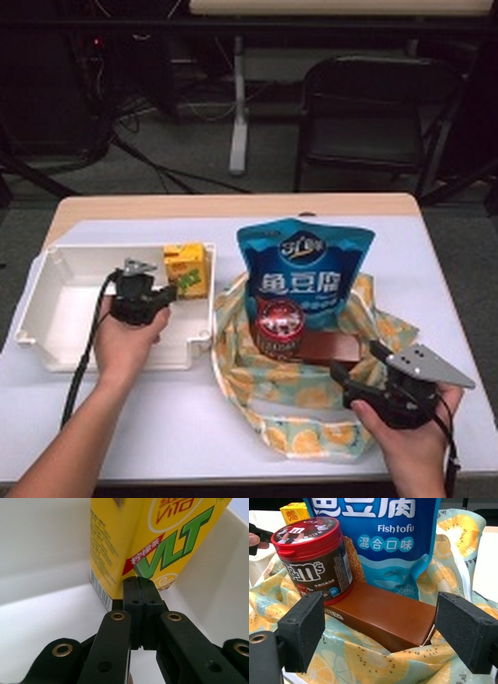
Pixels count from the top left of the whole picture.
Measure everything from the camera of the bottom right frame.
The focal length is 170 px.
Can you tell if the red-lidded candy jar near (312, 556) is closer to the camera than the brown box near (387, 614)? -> yes
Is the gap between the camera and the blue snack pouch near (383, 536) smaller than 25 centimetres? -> yes
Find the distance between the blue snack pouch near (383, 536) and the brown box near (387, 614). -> 7.9 centimetres
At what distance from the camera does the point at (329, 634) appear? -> 13.7 centimetres
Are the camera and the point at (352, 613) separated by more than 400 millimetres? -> no
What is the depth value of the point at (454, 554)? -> 14.8 centimetres
